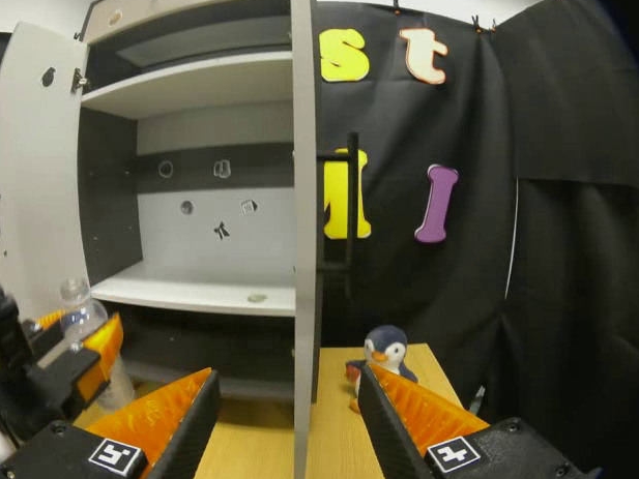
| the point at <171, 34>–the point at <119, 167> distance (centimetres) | 40.3 |
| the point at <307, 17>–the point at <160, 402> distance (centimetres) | 29.3 |
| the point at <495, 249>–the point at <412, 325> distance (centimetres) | 49.6 |
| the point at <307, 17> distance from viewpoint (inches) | 7.8 |
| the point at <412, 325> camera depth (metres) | 1.229 |
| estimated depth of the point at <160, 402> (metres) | 0.101 |
